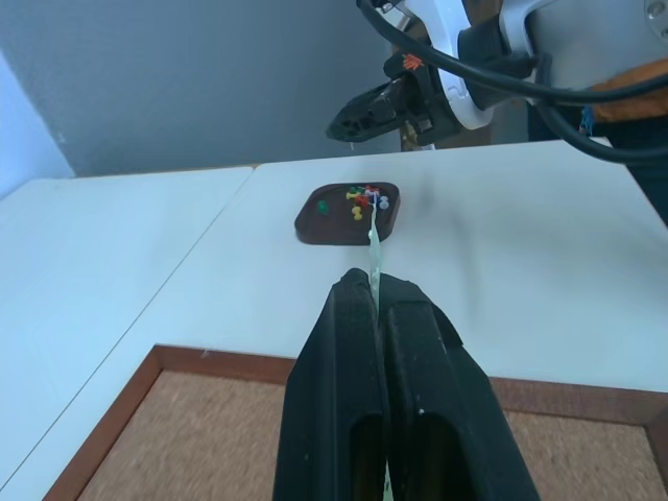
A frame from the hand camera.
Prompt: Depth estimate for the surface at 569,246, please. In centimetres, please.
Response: 31.5 cm.

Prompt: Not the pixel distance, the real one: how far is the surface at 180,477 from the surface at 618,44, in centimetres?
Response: 30.3 cm.

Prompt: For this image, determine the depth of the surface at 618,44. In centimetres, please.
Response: 19.0 cm.

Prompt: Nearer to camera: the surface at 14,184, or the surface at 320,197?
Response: The surface at 320,197.

